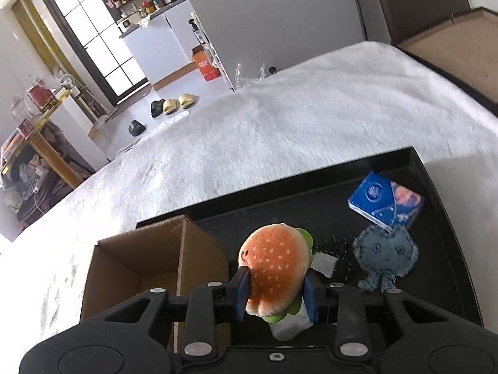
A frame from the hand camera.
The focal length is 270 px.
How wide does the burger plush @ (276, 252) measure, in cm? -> 3.5 cm
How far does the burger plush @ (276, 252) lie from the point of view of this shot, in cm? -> 13.3 cm
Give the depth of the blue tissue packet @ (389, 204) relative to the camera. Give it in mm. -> 247 mm
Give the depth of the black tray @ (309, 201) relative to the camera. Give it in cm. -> 30.5 cm
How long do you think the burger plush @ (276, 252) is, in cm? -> 5.1 cm
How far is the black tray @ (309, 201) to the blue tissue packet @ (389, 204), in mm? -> 94 mm
